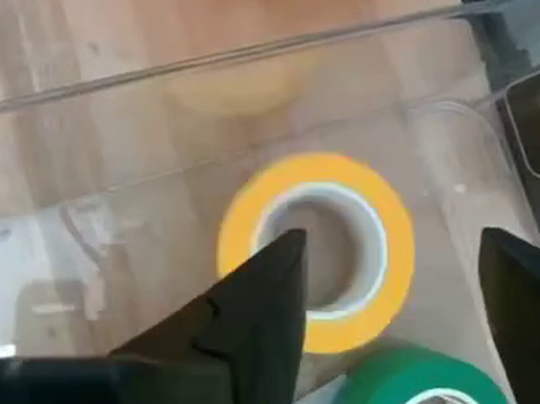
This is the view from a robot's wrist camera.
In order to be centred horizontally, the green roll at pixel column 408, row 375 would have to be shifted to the left.
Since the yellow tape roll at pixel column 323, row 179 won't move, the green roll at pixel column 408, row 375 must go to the left in the image to meet it.
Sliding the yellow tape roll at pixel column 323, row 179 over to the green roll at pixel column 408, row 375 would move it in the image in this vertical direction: down.
